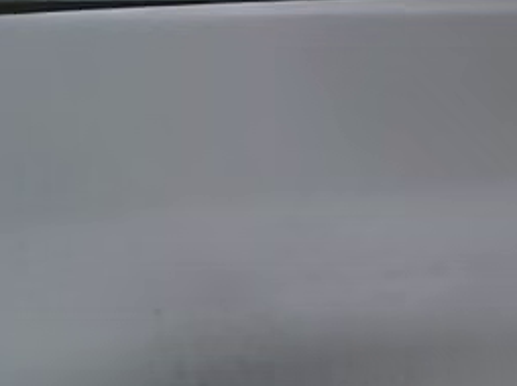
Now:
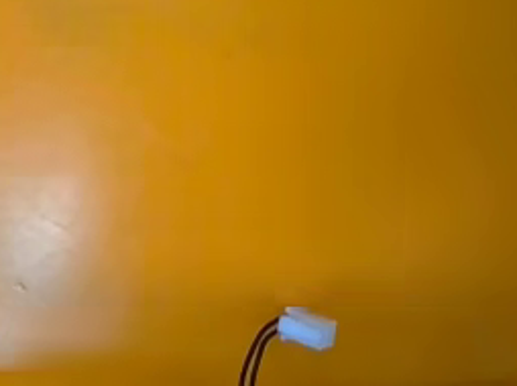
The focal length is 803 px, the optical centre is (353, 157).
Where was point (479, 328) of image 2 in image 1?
out of view
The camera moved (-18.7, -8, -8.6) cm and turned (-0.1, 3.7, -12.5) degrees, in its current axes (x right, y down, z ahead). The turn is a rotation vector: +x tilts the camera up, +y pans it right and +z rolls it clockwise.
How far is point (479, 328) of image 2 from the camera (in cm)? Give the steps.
In image 1: out of view, so can't triangulate
Estimated depth ≈ 14.1 cm
